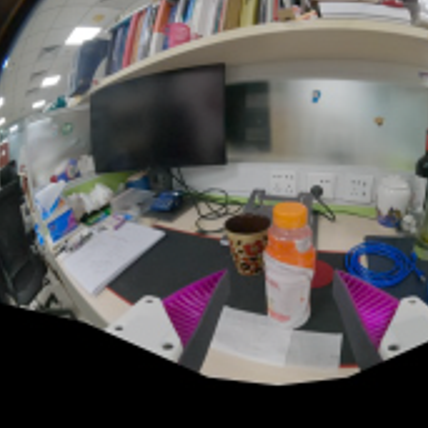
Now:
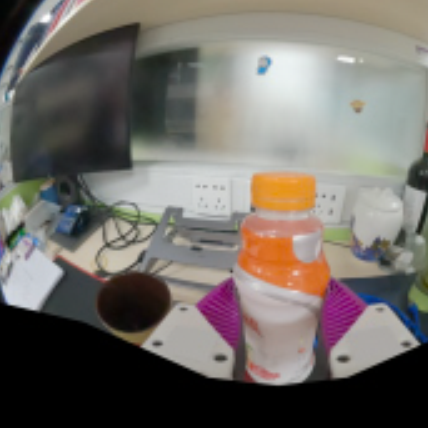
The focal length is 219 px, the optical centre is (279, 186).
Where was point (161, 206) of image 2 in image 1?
[246, 190]
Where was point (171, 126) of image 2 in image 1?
[250, 136]
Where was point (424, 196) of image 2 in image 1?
[426, 181]
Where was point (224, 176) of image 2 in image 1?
[292, 169]
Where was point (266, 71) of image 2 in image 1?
[318, 100]
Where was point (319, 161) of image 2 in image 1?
[355, 159]
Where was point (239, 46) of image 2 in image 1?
[298, 82]
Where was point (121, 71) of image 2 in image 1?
[216, 97]
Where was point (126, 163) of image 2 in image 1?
[221, 161]
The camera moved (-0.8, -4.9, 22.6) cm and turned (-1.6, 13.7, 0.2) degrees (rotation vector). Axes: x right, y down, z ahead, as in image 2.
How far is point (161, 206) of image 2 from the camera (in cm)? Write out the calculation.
Same point in image 1: (246, 190)
Lens distortion: too large to triangulate
Depth ≈ 46.1 cm
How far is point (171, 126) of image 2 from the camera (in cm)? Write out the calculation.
Same point in image 1: (250, 136)
Lens distortion: too large to triangulate
Depth ≈ 42.6 cm
